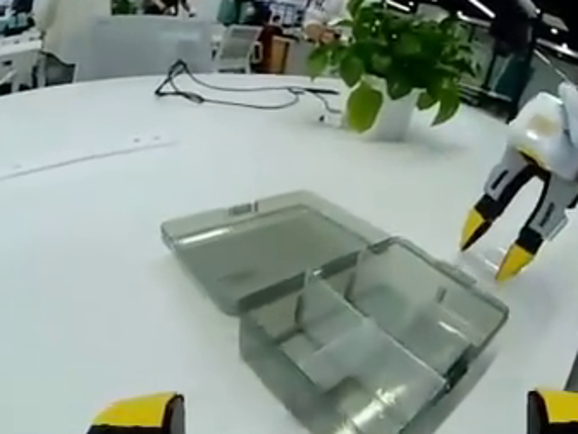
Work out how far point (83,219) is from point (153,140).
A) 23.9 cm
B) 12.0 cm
A
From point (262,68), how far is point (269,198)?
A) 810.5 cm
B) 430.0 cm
B
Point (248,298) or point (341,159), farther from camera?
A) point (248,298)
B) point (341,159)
B
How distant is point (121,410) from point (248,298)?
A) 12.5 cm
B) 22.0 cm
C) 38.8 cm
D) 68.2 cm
A
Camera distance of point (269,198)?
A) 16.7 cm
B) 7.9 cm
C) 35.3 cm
C
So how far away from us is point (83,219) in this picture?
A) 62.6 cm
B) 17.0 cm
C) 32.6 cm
C
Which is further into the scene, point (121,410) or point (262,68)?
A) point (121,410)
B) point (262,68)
B
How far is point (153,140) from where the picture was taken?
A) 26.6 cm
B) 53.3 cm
B
